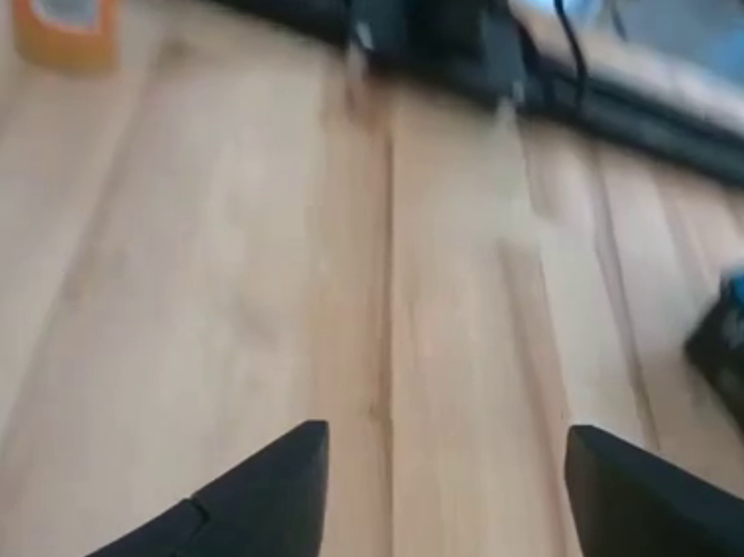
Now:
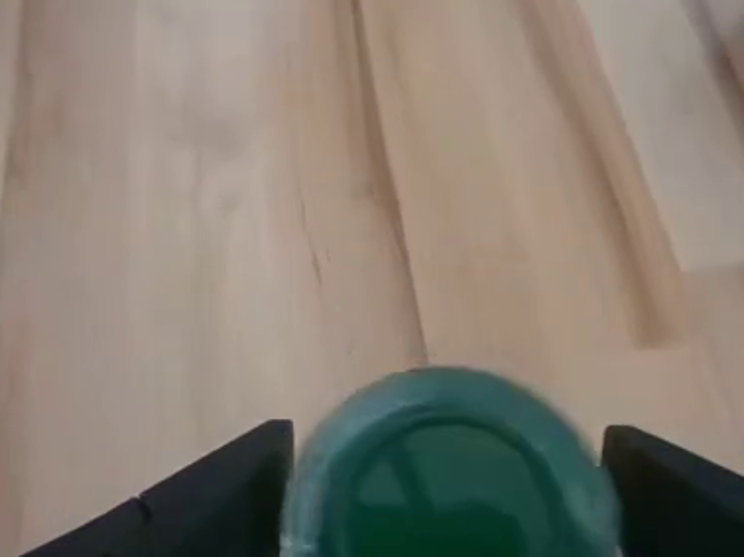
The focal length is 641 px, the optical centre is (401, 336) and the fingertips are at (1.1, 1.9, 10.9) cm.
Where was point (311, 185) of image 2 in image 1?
[326, 394]
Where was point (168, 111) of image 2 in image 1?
[219, 287]
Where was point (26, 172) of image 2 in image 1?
[80, 297]
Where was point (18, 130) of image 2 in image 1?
[82, 259]
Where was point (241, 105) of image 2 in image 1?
[281, 304]
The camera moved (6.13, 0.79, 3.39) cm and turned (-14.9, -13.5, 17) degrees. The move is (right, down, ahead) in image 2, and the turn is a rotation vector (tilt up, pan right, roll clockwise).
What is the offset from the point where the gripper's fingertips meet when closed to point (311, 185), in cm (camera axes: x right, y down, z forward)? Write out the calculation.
Same point in image 1: (326, 394)
Lens distortion: small
Without the rotation = (326, 394) rotated by (14.9, 13.5, -17) degrees = (472, 225)
Shift in x = 472 − 311 = 161 px
Pixels from centre = 472 − 401 = 71 px
Depth = (focal length × move right − pixels from centre × move ahead) / shift = (641 × 6.13 − 71 × 3.39) / 161 = (3929.33 − 240.69) / 161 = 3688.64 / 161 = 22.9 cm
Right of the camera = (x − centre x) × depth / focal length = (311 − 401) × 22.9 / 641 = -3.2 cm
Down from the camera = (y − centre y) × depth / focal length = (185 − 336) × 22.9 / 641 = -5.4 cm
Offset = (right, down, depth) − fingertips = (-3.2, -5.4, 22.9) − (1.1, 1.9, 10.9) = (-4.3, -7.3, 12.0) cm
Between the fingers? no
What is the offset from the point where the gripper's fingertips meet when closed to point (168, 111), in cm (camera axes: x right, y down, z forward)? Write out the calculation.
Same point in image 1: (219, 287)
Lens distortion: small
Without the rotation = (219, 287) rotated by (14.9, 13.5, -17) degrees = (338, 154)
Shift in x = 338 − 168 = 170 px
Pixels from centre = 338 − 401 = -63 px
Depth = (focal length × move right − pixels from centre × move ahead) / shift = (641 × 6.13 − (-63) × 3.39) / 170 = (3929.33 − (-213.57)) / 170 = 4142.9 / 170 = 24.4 cm
Right of the camera = (x − centre x) × depth / focal length = (168 − 401) × 24.4 / 641 = -8.9 cm
Down from the camera = (y − centre y) × depth / focal length = (111 − 336) × 24.4 / 641 = -8.6 cm
Offset = (right, down, depth) − fingertips = (-8.9, -8.6, 24.4) − (1.1, 1.9, 10.9) = (-10.0, -10.5, 13.5) cm
Between the fingers? no
